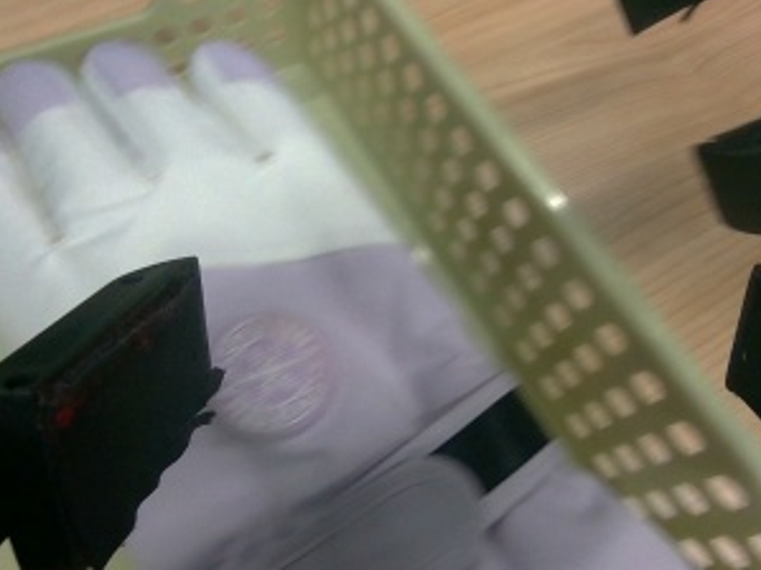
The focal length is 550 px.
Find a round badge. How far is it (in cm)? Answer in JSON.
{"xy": [268, 400], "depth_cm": 13.0}
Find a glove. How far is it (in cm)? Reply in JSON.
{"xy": [133, 171], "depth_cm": 15.2}
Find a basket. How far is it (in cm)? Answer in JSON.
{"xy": [622, 398], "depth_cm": 15.4}
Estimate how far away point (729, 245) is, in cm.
24.9
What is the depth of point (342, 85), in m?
0.240
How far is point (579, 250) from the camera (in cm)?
14.5
